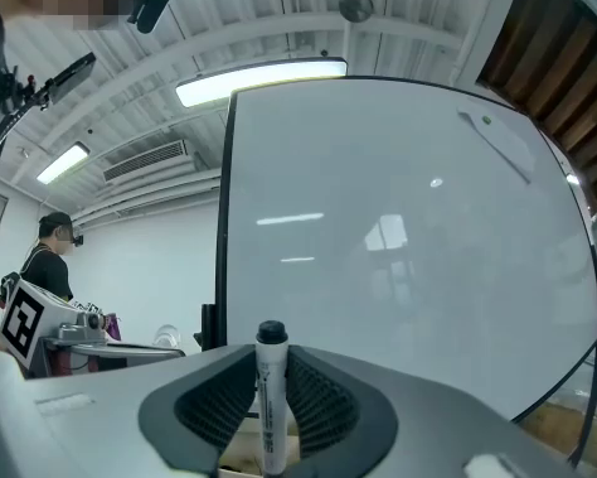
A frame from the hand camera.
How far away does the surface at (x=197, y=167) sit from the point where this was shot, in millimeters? about 2116 mm
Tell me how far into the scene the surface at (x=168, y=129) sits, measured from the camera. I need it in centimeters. about 164.3 cm
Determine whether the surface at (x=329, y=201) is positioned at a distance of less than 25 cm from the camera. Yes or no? no
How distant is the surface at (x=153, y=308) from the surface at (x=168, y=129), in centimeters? about 236.1 cm
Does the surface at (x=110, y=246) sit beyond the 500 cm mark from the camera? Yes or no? no
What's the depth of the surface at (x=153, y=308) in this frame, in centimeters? about 211.7 cm
